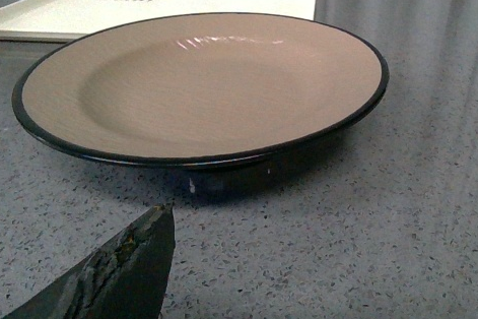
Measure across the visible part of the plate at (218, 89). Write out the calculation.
True size ≈ 19.9 cm
Edges: (14, 90), (384, 90)
Size in the image = 384 − 14 = 370 px
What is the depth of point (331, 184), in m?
0.229
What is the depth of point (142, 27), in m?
0.314
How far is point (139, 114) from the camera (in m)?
0.257
